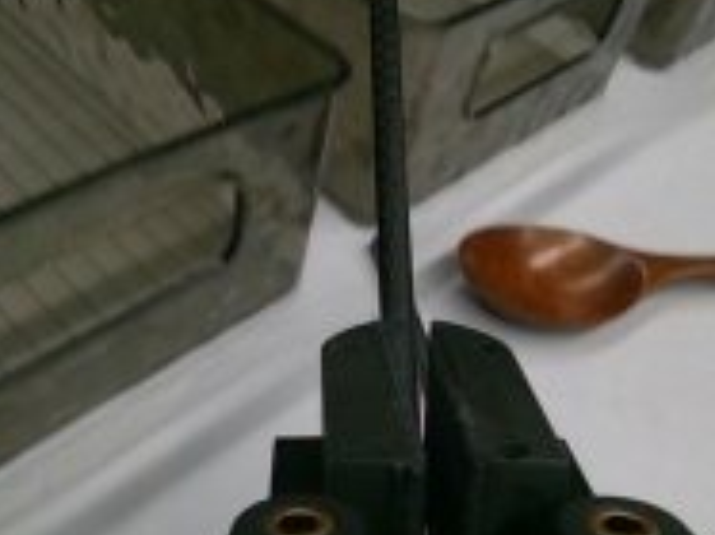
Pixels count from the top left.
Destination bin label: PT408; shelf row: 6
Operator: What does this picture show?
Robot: A black gripper holds a thin dark object upright near a brown wooden spoon and some see-through grey bins.
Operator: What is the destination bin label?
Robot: The destination bin label is PT408.
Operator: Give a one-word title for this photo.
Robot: Gripper
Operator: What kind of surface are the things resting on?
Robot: They are resting on a plain white surface.
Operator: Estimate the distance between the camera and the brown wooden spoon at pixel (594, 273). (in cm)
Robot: In this image, the depth of the brown wooden spoon at pixel (594, 273) is roughly 26.6 cm.
